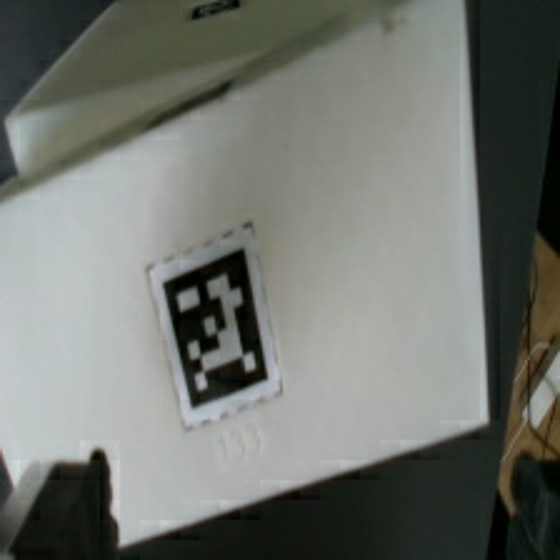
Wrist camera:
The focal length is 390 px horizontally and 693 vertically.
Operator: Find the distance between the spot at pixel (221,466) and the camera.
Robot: ~10.1 cm.
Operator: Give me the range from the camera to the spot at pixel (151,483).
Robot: ~10.3 cm.
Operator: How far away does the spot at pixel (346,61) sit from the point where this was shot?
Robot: ~7.9 cm.
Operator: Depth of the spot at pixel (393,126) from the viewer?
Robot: ~8.2 cm.
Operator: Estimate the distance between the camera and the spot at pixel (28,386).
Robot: ~9.7 cm.
